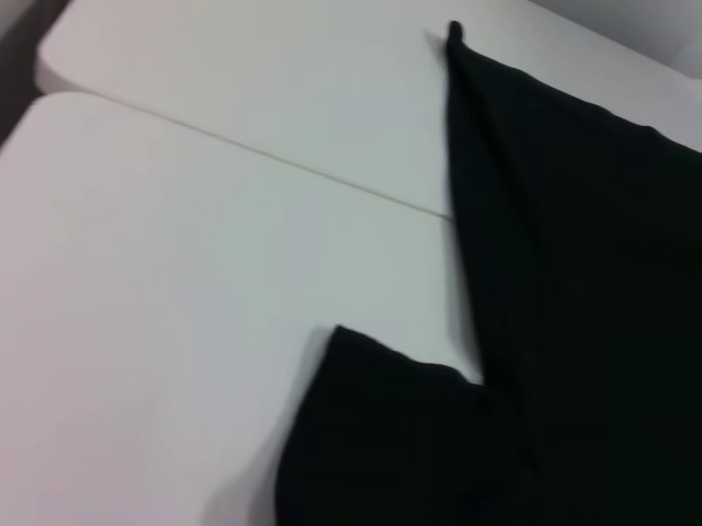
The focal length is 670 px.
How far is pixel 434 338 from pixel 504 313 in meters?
0.06

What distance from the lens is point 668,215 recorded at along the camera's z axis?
1.850ft

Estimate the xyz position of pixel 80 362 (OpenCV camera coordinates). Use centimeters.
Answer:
(-9.5, 3.5, 24.3)

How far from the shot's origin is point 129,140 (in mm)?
344

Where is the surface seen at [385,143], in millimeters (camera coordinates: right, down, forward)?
(28, -84, 454)

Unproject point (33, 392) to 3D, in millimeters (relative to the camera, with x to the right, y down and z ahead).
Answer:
(-105, 43, 228)

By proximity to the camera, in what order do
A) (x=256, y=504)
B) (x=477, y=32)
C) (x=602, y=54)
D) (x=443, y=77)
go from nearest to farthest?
1. (x=256, y=504)
2. (x=443, y=77)
3. (x=477, y=32)
4. (x=602, y=54)

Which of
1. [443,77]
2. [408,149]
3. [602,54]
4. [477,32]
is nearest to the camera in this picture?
[408,149]

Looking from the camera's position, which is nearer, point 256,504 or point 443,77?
point 256,504

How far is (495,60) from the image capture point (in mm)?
633

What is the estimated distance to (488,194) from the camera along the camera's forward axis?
1.499 feet

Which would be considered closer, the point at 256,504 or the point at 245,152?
the point at 256,504

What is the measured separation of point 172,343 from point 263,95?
217 mm

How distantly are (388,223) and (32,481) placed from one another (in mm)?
237

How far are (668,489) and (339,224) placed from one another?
0.21 meters

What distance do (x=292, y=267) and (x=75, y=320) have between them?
10.7cm

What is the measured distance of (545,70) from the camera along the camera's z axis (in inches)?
27.82

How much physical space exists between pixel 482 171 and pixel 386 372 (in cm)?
22.4

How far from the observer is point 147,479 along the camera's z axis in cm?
22.3

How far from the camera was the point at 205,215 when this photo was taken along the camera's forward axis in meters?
0.33

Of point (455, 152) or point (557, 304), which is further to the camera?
point (455, 152)

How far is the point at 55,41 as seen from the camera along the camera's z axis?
0.38 meters

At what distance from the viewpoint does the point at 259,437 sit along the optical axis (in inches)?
9.90
